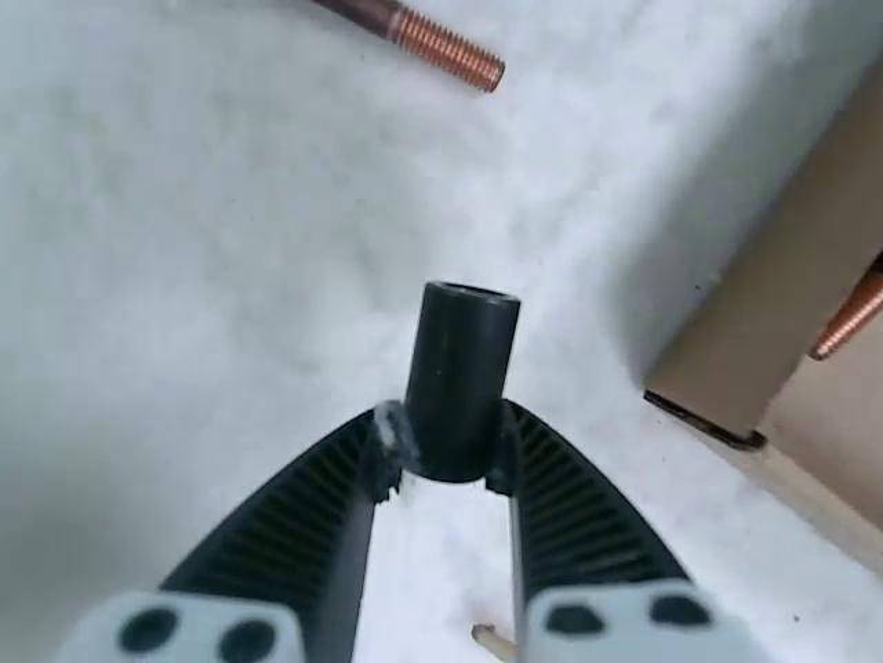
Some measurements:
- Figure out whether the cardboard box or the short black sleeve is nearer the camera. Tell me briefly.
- Should be the short black sleeve.
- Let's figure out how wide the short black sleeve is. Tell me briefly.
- The short black sleeve: about 0.7 inches.
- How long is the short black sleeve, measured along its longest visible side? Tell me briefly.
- Somewhere around 1.5 inches.
